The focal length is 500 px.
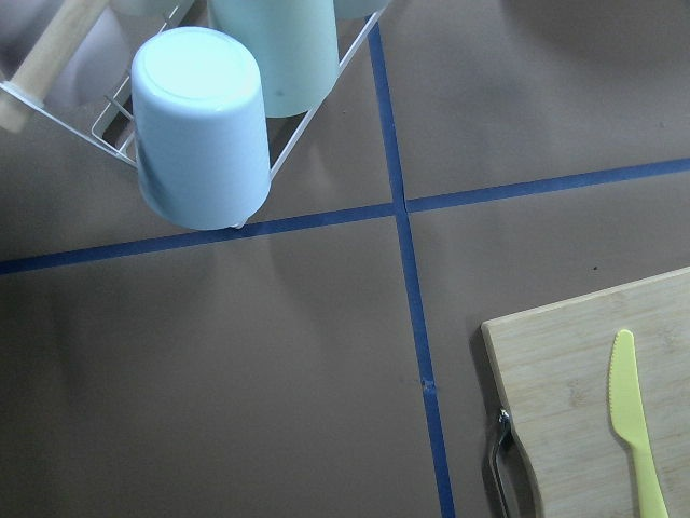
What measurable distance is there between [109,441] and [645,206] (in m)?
0.433

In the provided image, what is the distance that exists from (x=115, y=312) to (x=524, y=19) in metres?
0.380

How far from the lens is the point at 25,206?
37.7 centimetres

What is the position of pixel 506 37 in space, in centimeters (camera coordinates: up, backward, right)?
(17.1, -38.2, 12.3)

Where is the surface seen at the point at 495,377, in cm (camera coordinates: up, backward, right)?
(-8.3, -36.0, 10.8)

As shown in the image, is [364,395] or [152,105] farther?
[364,395]

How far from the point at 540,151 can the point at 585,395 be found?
18.0 centimetres

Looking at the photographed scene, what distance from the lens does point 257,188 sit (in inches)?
10.77

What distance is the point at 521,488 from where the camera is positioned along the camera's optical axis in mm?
362

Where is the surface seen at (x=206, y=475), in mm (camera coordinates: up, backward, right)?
(-155, -365, -101)

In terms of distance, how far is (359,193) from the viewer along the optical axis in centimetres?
37.7

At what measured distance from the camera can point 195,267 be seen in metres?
0.374

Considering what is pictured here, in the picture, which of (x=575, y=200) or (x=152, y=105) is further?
(x=575, y=200)

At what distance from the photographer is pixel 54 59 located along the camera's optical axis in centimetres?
21.2

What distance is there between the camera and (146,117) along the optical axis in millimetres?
228

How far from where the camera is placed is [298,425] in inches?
14.44

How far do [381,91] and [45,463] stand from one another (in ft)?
1.218

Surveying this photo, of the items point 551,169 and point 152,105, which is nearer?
point 152,105

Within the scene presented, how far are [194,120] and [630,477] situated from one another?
1.196ft

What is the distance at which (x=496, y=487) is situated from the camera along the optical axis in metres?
0.363

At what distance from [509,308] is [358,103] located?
0.191 m
